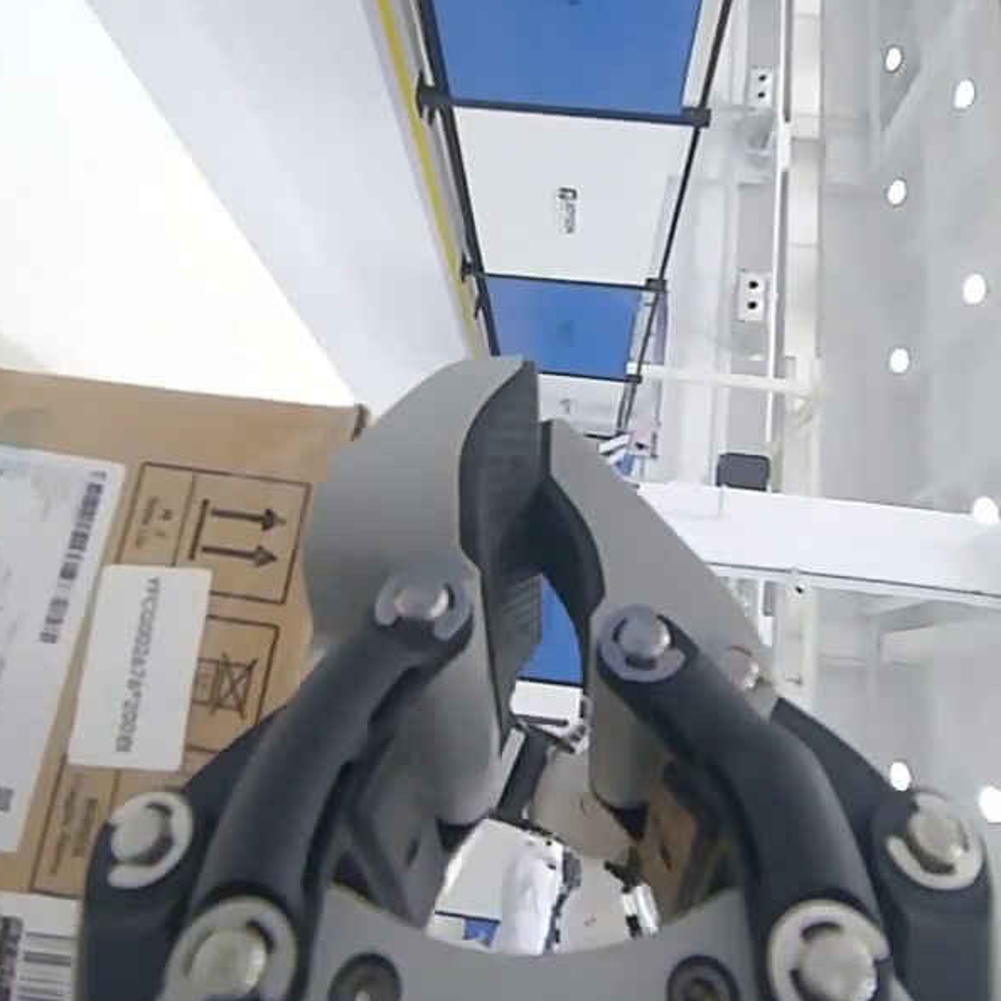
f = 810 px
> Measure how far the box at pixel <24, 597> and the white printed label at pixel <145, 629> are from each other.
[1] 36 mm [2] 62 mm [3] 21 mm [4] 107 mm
1
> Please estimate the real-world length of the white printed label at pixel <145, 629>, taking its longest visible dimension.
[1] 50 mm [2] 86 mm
1
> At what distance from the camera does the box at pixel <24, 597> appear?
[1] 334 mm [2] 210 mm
2
